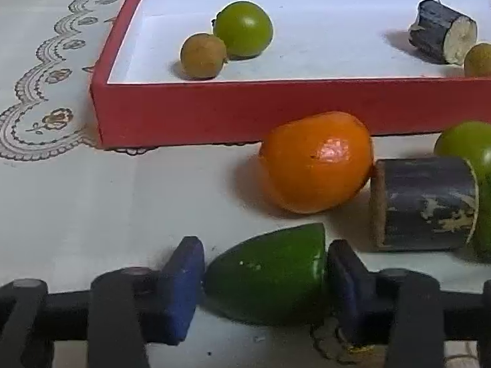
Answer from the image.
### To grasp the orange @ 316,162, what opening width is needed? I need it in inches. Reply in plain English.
The orange @ 316,162 has a width of 1.7 inches.

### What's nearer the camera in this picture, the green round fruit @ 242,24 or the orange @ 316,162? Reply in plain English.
Comparing the green round fruit @ 242,24 with the orange @ 316,162, the nearer to the camera is the orange.

